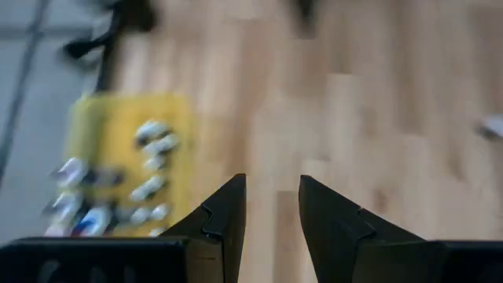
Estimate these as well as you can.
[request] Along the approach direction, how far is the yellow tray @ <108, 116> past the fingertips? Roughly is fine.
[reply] Close to 13in.
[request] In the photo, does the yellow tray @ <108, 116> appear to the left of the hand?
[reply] yes
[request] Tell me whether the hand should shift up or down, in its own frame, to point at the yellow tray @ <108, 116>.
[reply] It's down.
